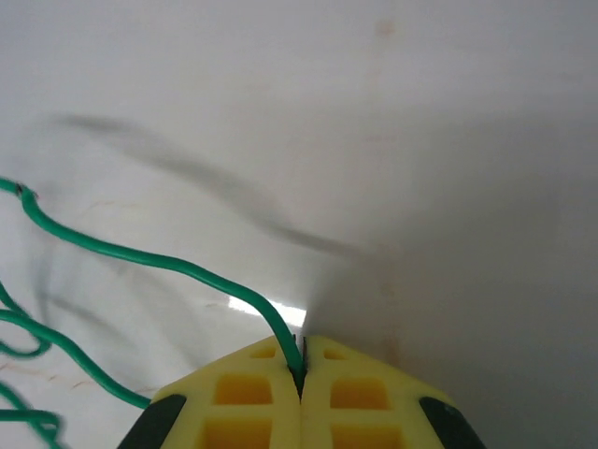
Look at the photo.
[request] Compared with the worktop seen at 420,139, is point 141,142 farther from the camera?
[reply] Yes
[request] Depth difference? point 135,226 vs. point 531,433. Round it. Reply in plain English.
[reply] Around 4 cm, I think.
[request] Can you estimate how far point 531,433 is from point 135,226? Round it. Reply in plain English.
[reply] approx 12 cm
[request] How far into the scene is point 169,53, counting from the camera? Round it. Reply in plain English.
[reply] Maybe 10 cm.
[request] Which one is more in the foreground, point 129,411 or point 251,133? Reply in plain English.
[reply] Going with point 251,133.
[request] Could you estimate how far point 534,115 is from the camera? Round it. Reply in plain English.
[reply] 7 cm.
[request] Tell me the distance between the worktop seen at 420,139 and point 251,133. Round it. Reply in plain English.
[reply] About 4 cm, straight-line.
